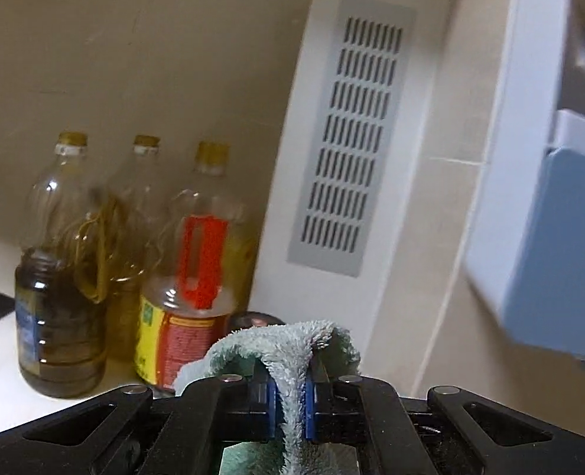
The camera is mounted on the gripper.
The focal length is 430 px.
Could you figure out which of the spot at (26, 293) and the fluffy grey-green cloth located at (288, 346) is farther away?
spot at (26, 293)
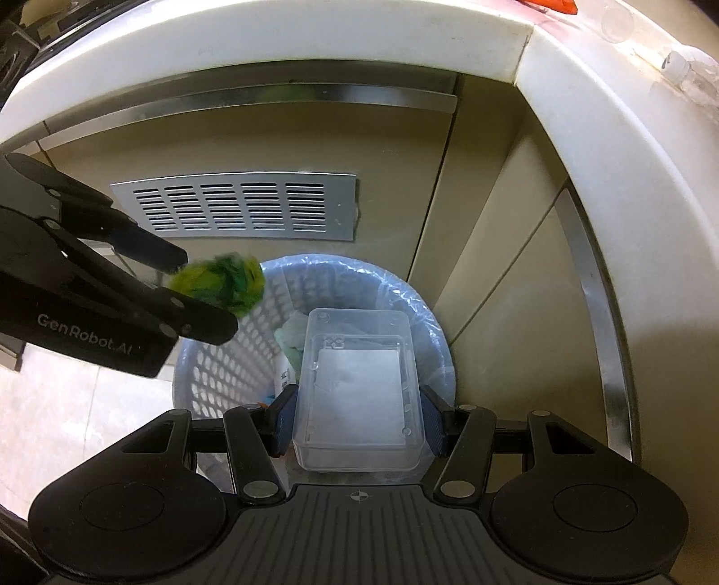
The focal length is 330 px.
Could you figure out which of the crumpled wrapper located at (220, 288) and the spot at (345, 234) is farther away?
spot at (345, 234)
